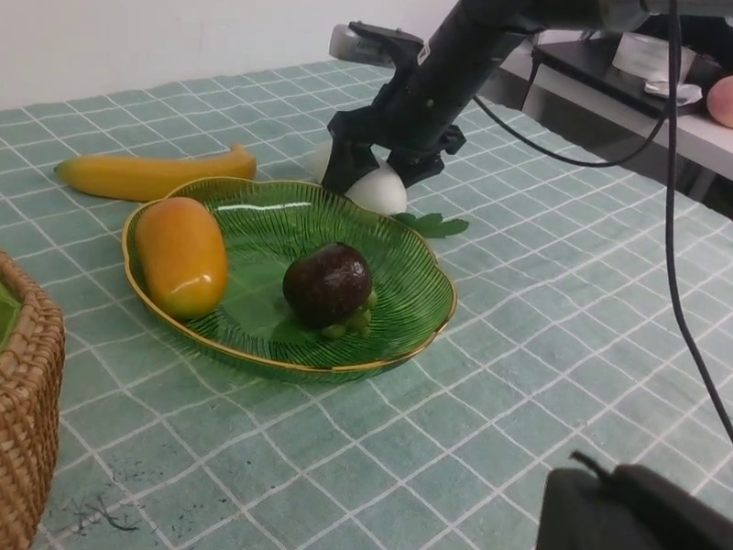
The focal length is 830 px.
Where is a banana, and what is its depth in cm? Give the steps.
Location: (114, 177)
Endpoints: (65, 182), (256, 168)
Span in pixels = sqrt((256 - 65)**2 + (182 - 168)**2) = 192 px
Real span ~ 17.2 cm
Distance from the camera = focal length * real span / span in pixels = 830 * 17.2 / 192 = 74.4 cm
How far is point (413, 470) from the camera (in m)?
0.542
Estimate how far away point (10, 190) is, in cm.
73.2
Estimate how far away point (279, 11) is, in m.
1.041
